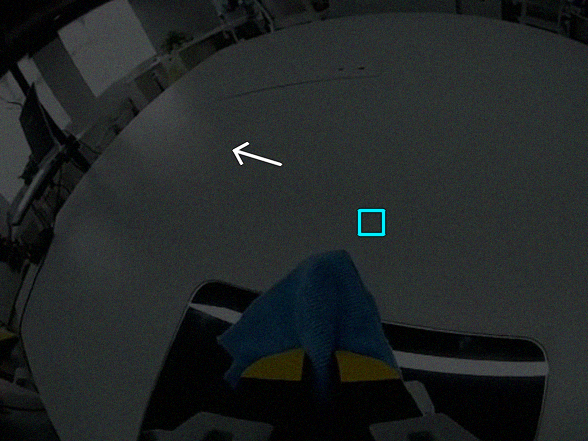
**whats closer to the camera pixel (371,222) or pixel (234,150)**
pixel (371,222)

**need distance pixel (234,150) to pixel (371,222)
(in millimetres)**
197 mm

